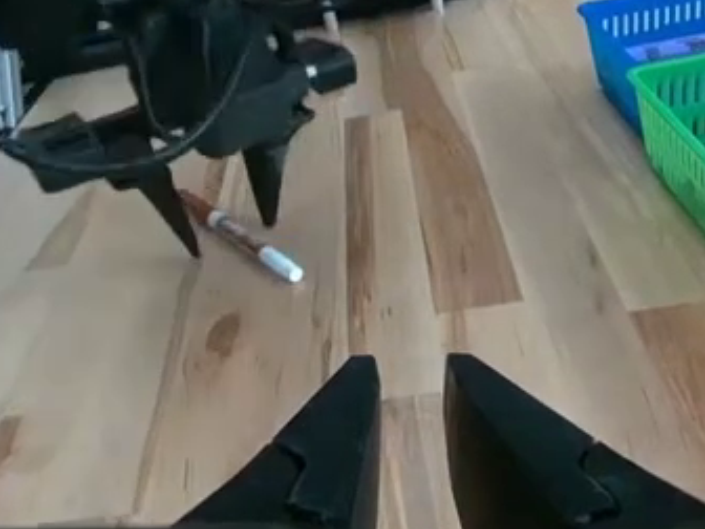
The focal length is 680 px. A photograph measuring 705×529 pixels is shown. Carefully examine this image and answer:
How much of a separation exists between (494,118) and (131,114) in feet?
0.83

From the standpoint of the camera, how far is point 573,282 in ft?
1.11

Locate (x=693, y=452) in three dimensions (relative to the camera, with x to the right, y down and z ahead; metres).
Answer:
(0.129, 0.071, 0.256)

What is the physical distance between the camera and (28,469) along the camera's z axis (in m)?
0.31

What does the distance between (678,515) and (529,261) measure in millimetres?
306

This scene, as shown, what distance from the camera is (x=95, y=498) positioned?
0.29 metres

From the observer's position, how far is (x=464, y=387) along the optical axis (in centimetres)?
9.2

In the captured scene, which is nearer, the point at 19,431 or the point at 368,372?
the point at 368,372

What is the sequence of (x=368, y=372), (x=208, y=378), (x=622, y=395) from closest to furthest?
(x=368, y=372), (x=622, y=395), (x=208, y=378)

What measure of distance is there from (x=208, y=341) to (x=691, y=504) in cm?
31.4

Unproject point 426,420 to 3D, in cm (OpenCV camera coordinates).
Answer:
(3.2, 6.7, 29.1)

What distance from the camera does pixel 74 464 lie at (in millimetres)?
308

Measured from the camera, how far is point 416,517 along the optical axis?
257 millimetres

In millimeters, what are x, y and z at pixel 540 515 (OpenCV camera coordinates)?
(18, 24, 65)

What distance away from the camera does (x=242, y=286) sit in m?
0.39

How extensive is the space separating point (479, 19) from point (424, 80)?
124 millimetres

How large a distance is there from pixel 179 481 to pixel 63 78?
22.33 inches

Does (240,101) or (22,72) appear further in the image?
(22,72)

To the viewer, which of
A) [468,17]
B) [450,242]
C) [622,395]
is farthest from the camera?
[468,17]

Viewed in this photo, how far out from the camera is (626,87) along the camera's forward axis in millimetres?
415

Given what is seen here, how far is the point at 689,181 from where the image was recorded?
1.116 ft

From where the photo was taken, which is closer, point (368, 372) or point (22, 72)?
point (368, 372)

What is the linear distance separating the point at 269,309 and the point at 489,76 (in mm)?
281
